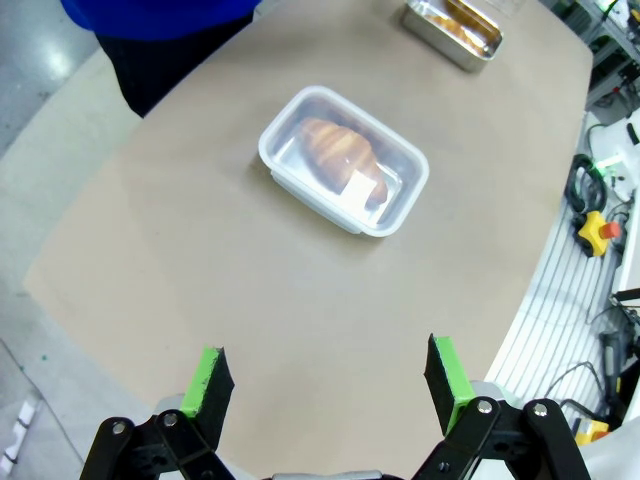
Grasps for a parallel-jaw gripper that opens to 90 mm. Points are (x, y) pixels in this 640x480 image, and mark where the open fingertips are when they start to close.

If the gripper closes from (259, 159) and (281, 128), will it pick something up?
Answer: No

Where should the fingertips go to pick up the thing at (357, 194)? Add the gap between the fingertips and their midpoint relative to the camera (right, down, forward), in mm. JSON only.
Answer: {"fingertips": [[329, 235], [345, 205]], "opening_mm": 45, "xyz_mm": [22, -31, 447]}

